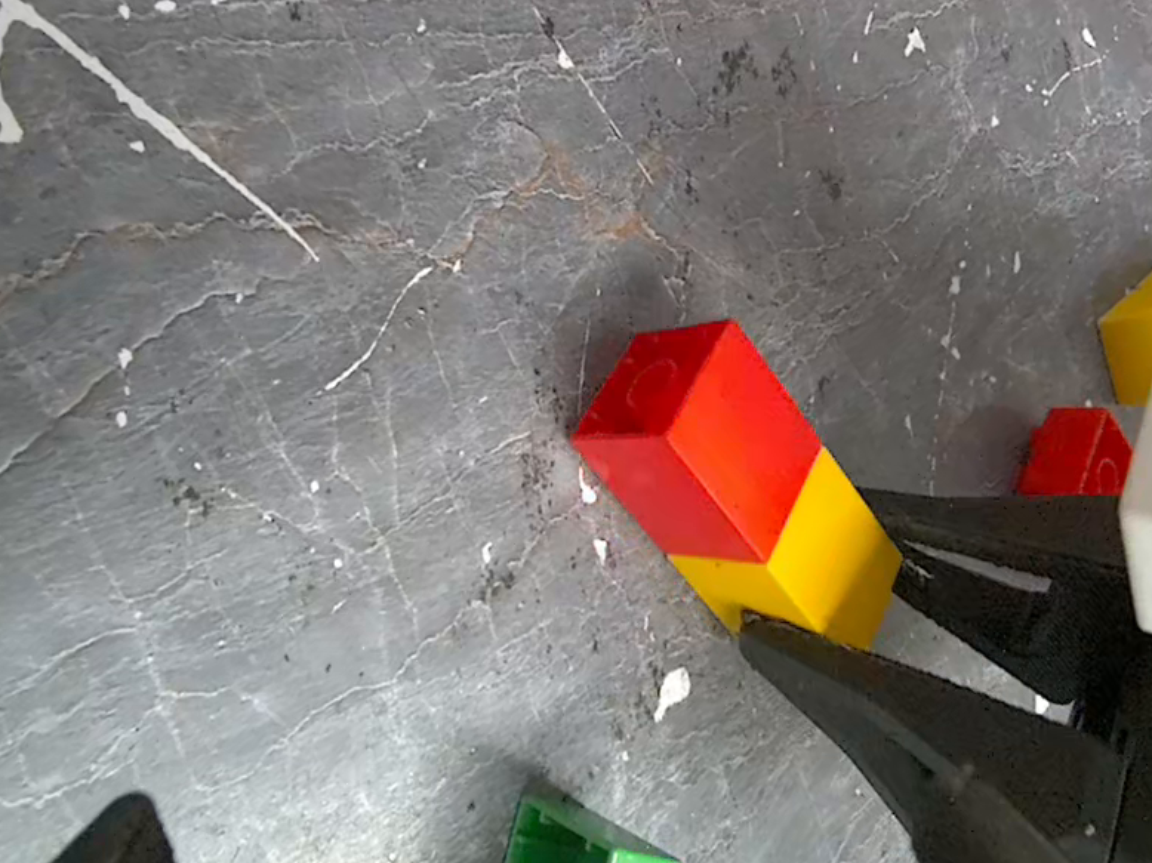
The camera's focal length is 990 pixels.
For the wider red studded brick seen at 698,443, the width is 1.9 in.
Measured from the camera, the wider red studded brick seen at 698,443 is 7.9 in away.
